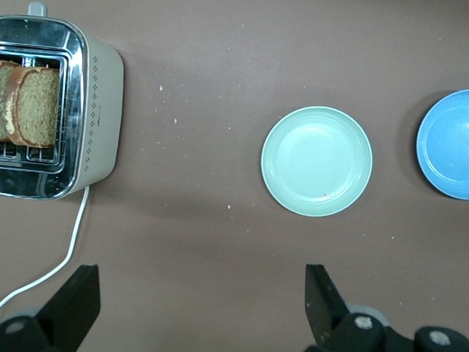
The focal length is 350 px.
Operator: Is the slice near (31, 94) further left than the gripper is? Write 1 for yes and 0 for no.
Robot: 1
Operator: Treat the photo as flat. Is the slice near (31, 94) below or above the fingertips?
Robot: In the photo, the slice near (31, 94) is above the fingertips.
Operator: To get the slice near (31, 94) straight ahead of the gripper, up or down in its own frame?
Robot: The gripper should go up.
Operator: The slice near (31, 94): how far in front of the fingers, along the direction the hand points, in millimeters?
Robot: About 288 millimeters, forward only.
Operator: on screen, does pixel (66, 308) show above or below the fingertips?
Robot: In the picture, pixel (66, 308) is below the fingertips.
